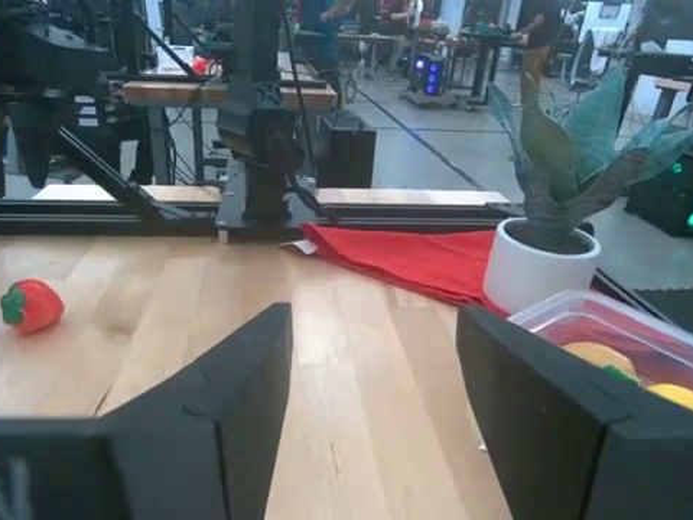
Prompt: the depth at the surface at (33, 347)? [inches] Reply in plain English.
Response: The surface at (33, 347) is at a depth of 14.9 inches.

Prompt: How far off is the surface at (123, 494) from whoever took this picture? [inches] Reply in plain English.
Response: The depth of the surface at (123, 494) is 1.5 inches.

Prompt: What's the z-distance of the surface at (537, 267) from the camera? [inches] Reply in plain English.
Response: The photo places the surface at (537, 267) at a depth of 17.5 inches.

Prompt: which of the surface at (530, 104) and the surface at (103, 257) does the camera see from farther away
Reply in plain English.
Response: In this photo, of the surface at (530, 104) and the surface at (103, 257), the more distant one is the surface at (103, 257).

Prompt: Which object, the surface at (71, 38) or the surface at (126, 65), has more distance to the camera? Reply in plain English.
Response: Between the surface at (71, 38) and the surface at (126, 65), the greater distance from the camera belongs to the surface at (126, 65).

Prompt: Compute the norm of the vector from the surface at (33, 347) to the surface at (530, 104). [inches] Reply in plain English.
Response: The surface at (33, 347) and the surface at (530, 104) are 18.2 inches apart.

